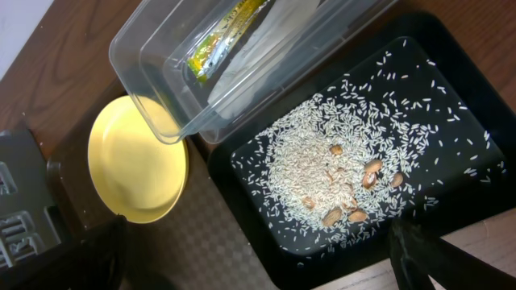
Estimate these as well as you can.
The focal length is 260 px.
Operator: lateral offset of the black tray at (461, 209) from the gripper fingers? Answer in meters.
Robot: right: 0.197
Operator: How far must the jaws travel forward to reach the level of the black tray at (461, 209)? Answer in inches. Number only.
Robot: 5.1
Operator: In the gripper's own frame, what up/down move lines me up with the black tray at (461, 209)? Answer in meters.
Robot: down: 0.090
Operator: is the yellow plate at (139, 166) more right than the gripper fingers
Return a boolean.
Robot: false
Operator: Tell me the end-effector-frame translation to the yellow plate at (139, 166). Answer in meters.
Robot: left: 0.179, down: 0.124, forward: 0.273
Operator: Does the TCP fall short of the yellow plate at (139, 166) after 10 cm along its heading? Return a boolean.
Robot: true
